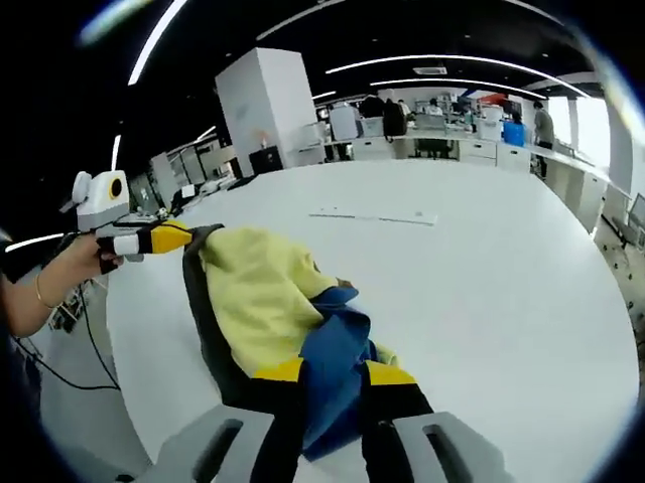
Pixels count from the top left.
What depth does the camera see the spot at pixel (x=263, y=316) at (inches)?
5.5
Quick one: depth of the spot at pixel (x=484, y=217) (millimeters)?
351
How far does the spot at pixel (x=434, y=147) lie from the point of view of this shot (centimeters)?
254.1
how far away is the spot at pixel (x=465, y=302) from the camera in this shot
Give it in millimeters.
217
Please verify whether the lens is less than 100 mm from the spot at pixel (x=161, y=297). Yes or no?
no
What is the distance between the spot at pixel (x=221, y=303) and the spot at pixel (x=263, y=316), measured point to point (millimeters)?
34
